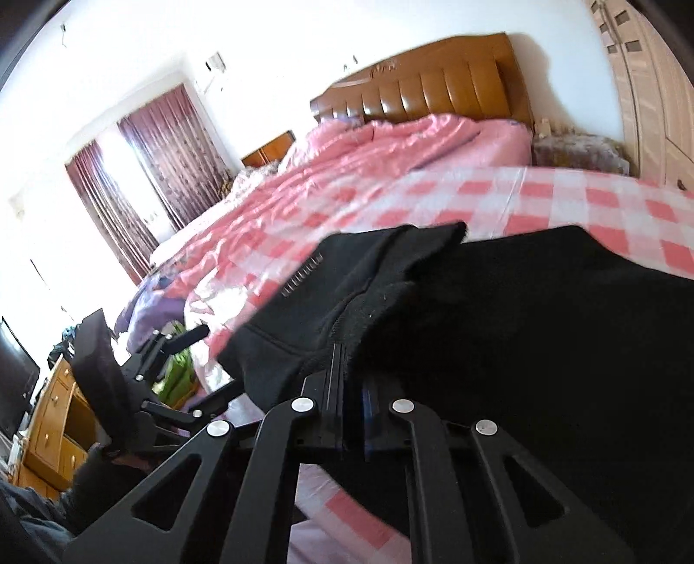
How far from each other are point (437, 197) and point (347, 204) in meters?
0.244

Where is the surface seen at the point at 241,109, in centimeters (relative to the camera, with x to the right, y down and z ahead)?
(-135.3, -223.7, 263.7)

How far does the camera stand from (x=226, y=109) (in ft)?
9.169

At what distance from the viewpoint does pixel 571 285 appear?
173 mm

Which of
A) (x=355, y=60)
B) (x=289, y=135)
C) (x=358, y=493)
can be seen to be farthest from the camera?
(x=289, y=135)

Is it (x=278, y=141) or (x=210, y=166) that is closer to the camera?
(x=278, y=141)

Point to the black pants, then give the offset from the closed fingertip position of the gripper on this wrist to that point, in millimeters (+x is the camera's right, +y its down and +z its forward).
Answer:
(521, 313), offset (138, -16, 56)

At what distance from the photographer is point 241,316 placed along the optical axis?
0.427m

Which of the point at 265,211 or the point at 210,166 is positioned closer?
the point at 265,211

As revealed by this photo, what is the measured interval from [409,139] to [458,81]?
583 millimetres

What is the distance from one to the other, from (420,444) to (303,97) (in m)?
2.731

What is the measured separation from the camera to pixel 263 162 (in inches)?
121.70

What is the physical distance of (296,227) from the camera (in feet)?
2.060

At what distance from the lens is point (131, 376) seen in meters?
0.196

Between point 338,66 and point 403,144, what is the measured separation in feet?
4.232

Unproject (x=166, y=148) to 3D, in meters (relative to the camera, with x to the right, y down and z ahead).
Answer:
(-2.763, -2.107, 2.954)

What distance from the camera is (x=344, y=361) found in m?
0.110

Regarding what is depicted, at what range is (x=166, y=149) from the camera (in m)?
2.958
